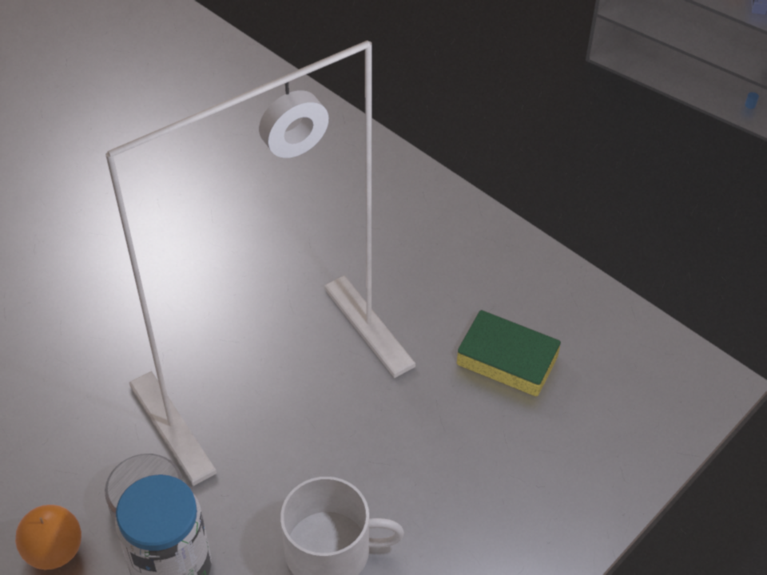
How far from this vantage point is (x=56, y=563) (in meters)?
1.34

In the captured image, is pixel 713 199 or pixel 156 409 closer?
pixel 156 409

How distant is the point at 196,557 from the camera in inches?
51.32

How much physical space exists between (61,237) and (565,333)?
2.162 feet

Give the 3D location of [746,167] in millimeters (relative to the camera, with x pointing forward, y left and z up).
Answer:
(2698, -766, 254)

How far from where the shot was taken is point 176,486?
1.29m

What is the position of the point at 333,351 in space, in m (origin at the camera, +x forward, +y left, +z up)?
(1.550, 0.061, -0.078)

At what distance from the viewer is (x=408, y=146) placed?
1765 mm

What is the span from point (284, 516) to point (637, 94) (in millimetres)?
1765

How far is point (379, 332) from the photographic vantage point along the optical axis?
1554 millimetres

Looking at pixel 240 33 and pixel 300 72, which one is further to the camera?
pixel 240 33

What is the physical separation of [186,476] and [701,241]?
145.1cm

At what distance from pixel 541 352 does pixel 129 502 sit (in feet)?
1.71

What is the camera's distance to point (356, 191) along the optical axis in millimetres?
1713

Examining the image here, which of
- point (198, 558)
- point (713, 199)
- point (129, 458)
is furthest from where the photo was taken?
point (713, 199)

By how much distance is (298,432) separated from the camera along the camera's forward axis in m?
1.48

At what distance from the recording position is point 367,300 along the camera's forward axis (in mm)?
1525
